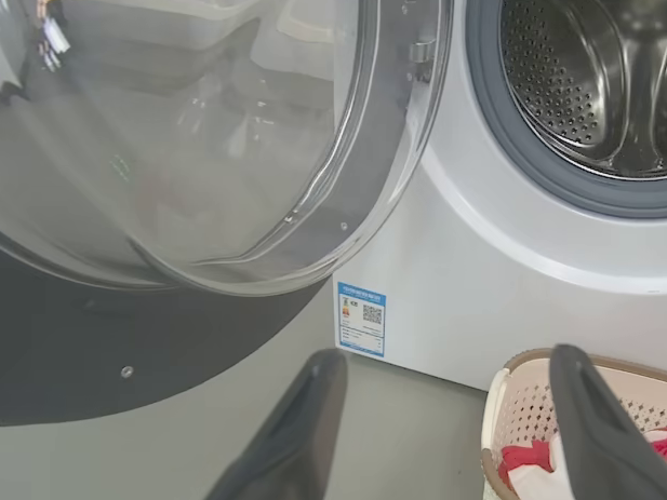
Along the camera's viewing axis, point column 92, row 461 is 0.62 m out.
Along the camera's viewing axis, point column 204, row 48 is 0.30 m out.
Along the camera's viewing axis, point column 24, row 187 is 0.25 m out.
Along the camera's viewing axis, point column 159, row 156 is 0.29 m out.
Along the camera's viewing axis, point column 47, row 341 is 0.29 m out.
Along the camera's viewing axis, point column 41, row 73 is 0.24 m out.
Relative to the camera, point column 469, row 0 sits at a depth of 0.44 m.
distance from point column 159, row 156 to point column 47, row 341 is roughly 0.11 m
